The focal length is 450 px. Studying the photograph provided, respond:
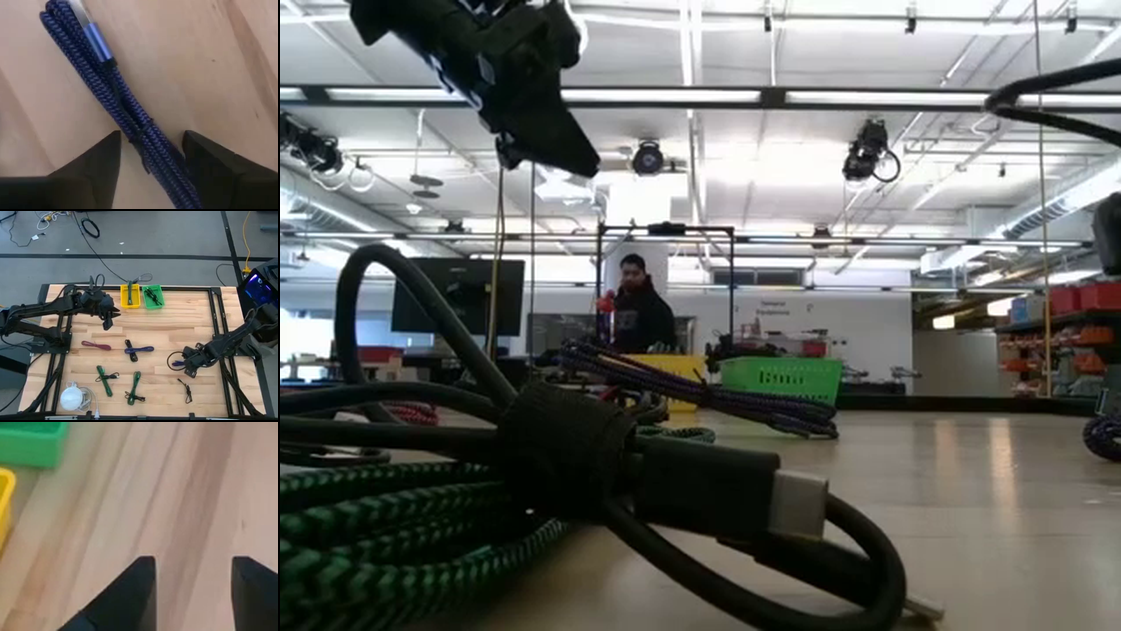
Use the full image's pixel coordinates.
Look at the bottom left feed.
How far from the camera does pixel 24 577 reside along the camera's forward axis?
0.321 meters

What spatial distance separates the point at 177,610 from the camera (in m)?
0.313

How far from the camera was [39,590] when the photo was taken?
1.041ft

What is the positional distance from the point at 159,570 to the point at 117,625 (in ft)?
0.843

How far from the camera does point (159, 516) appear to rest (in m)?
0.347

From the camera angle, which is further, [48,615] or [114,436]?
[114,436]

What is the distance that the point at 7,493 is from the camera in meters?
0.289

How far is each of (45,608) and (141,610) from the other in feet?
0.808

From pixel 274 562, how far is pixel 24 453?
20.4 centimetres

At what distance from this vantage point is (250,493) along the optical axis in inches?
14.17

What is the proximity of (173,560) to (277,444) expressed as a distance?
0.145m

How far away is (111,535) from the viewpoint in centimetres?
33.8

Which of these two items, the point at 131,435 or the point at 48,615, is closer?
the point at 48,615

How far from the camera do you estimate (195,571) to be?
32.7cm

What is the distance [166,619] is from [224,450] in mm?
155

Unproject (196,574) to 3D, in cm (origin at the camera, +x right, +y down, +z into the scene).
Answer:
(4.2, 3.4, 32.6)

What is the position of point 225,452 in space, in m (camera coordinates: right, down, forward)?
(0.074, -0.064, 0.379)

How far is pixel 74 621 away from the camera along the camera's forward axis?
0.073 m

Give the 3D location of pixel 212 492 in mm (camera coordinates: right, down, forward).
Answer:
(59, -28, 360)

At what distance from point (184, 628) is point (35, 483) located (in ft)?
0.525
